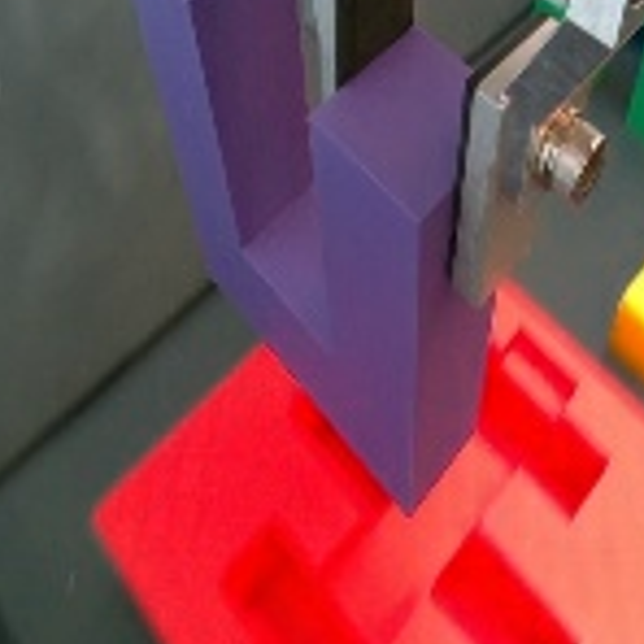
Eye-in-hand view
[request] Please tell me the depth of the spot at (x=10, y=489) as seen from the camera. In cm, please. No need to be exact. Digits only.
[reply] 41
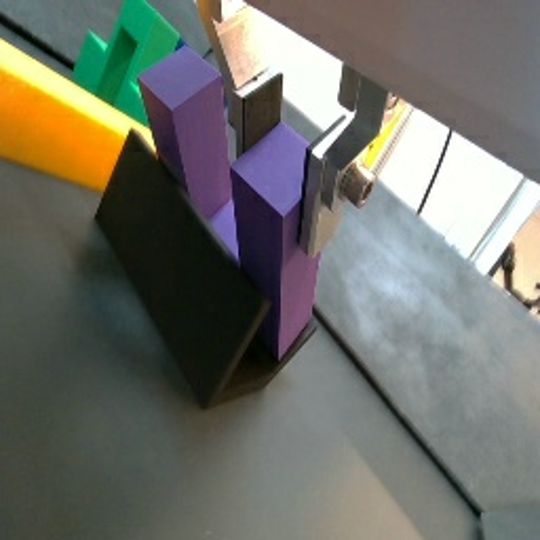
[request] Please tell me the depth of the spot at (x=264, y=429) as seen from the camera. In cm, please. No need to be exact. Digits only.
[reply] 17
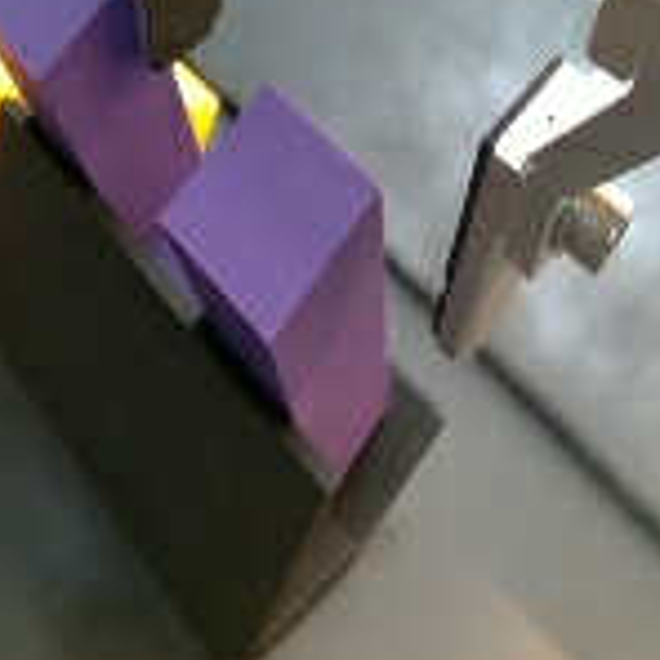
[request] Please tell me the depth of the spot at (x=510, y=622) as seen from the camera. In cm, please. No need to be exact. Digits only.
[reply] 24
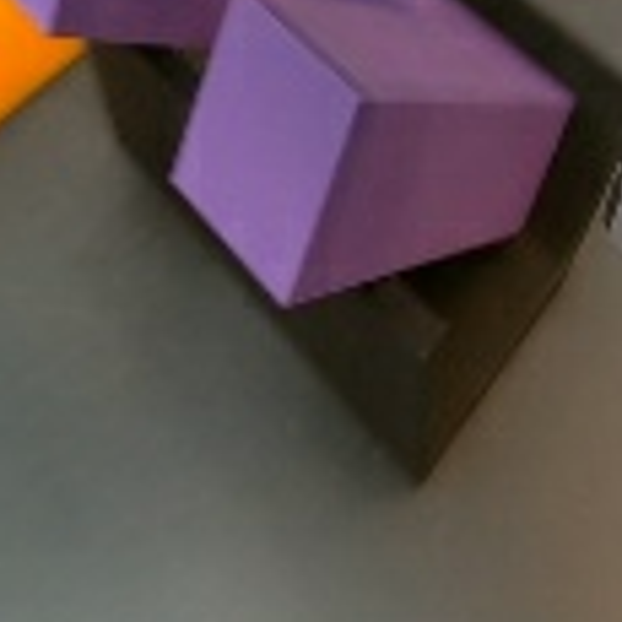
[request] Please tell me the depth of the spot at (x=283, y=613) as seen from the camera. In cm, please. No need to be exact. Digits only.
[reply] 20
